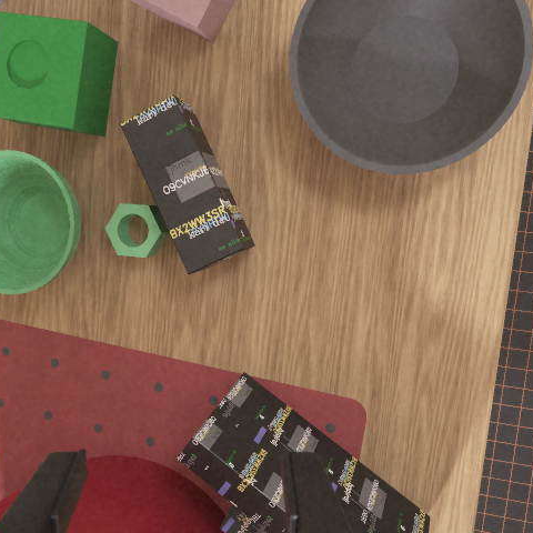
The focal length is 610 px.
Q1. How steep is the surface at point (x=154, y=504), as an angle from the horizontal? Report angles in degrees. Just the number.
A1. 83

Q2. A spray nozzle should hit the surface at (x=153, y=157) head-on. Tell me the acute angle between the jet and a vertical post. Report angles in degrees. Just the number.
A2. 0

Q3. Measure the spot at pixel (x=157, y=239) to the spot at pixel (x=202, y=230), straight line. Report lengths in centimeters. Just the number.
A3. 4.8

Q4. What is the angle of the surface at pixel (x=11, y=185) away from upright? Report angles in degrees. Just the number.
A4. 37

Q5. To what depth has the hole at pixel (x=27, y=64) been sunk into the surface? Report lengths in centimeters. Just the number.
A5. 0.3

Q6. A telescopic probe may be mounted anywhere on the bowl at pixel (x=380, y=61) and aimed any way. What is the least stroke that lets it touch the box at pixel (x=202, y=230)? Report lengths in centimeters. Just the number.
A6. 7.1

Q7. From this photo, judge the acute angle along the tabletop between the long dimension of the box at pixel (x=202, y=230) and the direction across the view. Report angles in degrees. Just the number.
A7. 65

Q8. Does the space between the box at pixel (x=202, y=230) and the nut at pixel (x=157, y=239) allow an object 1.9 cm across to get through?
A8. nope

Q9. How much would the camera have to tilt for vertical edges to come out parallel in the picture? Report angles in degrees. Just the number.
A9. 79

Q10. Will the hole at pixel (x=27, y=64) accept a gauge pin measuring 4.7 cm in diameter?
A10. nope

